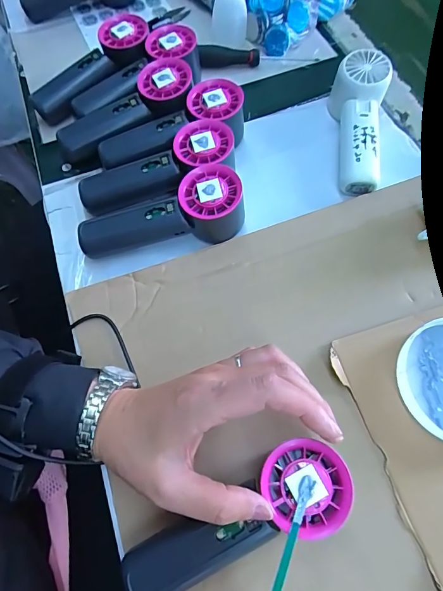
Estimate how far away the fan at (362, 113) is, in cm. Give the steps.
Edge pixels: (364, 48), (347, 195)
True size ≈ 15.4 cm
Apparent size = √((364 - 347)² + (195 - 48)²) = 148 px
Focal length ≈ 380 px
Depth = focal length · true size / apparent size = 380 · 15.4 / 148 = 39.5 cm
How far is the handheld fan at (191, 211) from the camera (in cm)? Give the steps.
Edge pixels: (77, 227), (244, 208)
True size ≈ 15.8 cm
Apparent size = √((244 - 77)² + (227 - 208)²) = 168 px
Depth = focal length · true size / apparent size = 380 · 15.8 / 168 = 35.7 cm
